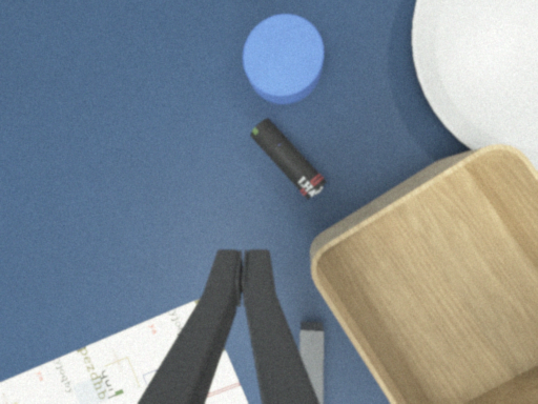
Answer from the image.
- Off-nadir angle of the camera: 7°
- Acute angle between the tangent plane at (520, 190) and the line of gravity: 0°
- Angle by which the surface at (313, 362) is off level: 0°
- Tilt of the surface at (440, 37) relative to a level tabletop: 2°
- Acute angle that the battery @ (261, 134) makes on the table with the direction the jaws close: 48°
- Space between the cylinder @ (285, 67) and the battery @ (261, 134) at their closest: 1.6cm
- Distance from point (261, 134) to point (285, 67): 5.3cm
